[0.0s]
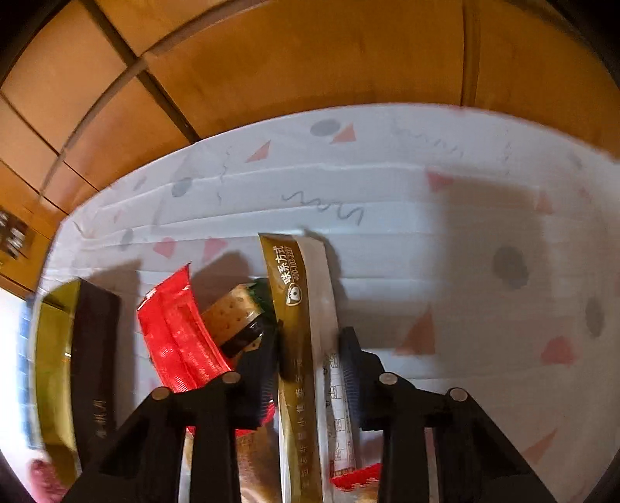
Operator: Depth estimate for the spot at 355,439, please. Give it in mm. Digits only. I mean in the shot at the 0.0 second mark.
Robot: 105
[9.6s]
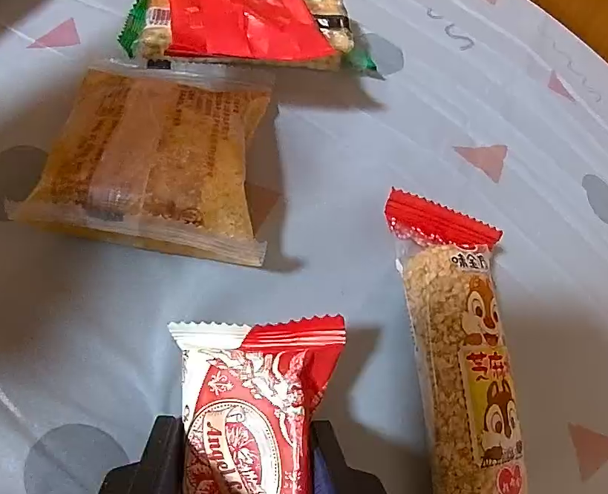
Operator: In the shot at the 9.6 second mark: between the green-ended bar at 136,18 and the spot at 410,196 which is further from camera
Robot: green-ended bar at 136,18
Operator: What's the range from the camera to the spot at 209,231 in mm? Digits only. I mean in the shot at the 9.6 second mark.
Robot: 125
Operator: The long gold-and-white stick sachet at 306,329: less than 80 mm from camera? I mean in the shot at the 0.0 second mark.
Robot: No.
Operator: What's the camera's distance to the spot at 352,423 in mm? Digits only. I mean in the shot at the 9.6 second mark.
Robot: 128
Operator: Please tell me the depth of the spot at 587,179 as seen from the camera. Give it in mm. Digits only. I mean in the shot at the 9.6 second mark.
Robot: 214
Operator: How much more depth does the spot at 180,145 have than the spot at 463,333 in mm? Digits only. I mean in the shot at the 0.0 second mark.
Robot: 198
